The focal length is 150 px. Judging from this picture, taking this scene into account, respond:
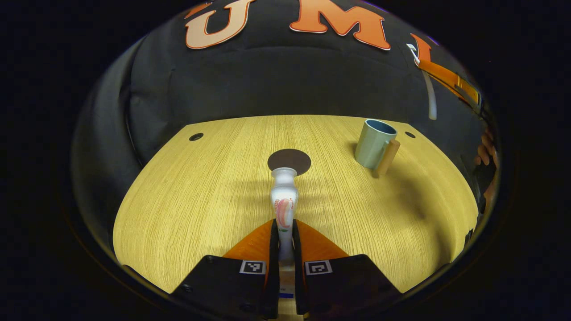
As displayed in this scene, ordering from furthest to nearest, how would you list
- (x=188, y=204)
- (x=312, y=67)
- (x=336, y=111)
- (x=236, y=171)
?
(x=336, y=111) → (x=312, y=67) → (x=236, y=171) → (x=188, y=204)

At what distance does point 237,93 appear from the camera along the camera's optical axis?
1.480ft

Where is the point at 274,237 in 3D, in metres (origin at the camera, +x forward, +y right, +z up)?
(0.098, -0.009, -0.065)

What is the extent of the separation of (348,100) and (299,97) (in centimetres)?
19.9

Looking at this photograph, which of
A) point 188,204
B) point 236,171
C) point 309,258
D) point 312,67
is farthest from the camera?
point 312,67

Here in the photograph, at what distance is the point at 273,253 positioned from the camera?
0.08 meters

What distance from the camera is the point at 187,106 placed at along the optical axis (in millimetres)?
456

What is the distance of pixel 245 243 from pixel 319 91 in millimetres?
550

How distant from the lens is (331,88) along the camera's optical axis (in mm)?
447

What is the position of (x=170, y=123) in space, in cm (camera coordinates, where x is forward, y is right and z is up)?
(49.6, -56.0, 22.7)

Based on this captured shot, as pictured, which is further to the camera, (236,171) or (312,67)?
(312,67)

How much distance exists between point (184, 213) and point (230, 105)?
462 mm

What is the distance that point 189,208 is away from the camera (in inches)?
8.10

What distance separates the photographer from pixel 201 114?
493 millimetres

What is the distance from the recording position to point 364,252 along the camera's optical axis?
0.14 meters

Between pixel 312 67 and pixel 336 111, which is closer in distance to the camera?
pixel 312 67

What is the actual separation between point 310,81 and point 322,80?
0.154 feet

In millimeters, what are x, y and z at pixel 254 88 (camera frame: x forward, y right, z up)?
(441, -116, 315)

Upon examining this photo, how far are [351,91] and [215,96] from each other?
20.96 inches

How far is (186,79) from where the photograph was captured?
1.194 ft

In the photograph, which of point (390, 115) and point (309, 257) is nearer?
point (309, 257)

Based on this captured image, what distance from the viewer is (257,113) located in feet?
1.69

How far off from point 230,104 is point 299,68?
300 millimetres
